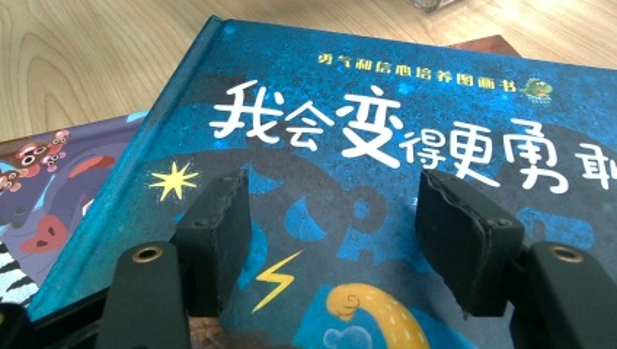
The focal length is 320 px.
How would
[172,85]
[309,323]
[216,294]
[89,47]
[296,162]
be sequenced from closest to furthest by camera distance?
[216,294], [309,323], [296,162], [172,85], [89,47]

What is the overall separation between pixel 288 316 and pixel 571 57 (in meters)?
0.23

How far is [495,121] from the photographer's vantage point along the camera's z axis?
0.13 meters

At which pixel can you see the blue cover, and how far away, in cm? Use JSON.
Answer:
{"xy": [379, 131], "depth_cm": 12.8}

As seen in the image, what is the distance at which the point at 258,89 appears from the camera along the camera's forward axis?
0.462 ft

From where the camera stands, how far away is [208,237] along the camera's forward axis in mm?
65

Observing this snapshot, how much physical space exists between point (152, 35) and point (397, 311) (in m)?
0.22

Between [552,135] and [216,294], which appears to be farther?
[552,135]

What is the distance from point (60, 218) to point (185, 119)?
6.0cm

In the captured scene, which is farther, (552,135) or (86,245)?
(552,135)

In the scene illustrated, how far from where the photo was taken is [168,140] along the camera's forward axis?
4.99 inches

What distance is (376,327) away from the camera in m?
0.09

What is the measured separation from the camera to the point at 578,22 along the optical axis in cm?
21.3

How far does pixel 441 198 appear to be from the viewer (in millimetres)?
79

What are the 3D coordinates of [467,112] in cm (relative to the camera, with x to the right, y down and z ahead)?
(6.8, -2.7, 13.3)

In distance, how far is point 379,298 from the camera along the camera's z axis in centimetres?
9.5

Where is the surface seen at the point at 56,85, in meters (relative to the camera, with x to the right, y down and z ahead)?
(-0.147, -0.053, 0.183)

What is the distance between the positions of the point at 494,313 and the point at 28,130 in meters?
0.22
